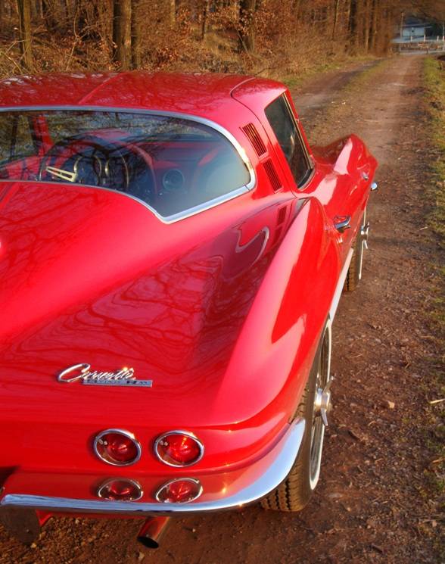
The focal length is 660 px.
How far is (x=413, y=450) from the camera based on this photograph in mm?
2896

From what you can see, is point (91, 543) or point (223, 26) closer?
point (91, 543)

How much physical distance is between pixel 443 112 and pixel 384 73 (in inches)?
415

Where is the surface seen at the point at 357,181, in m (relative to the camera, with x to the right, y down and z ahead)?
(0.90, -0.67, 4.40)

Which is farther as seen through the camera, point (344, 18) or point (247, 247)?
point (344, 18)

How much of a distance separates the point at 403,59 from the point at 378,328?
1227 inches

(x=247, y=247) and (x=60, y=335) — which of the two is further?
(x=247, y=247)

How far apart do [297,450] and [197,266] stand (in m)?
0.79

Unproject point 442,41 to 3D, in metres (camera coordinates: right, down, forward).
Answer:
(24.65, -26.99, 74.44)

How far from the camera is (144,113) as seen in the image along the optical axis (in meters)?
3.00

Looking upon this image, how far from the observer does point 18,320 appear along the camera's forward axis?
2.21 metres

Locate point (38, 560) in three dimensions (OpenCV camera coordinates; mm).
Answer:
(-644, 977, 2328)

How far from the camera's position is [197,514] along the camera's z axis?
1.91 m

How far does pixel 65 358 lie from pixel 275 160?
64.5 inches

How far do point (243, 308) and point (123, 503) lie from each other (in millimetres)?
703

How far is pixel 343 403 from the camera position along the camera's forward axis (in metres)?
3.29

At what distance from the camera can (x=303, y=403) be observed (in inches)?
87.7

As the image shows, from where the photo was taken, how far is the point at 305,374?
2.17 m

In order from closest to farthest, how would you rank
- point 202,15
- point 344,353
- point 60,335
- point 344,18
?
point 60,335 < point 344,353 < point 202,15 < point 344,18

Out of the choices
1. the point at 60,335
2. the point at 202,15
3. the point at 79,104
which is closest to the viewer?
the point at 60,335

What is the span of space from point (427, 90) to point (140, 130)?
15.3 meters

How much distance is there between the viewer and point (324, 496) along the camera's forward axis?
2641 millimetres

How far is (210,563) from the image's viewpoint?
2.30m
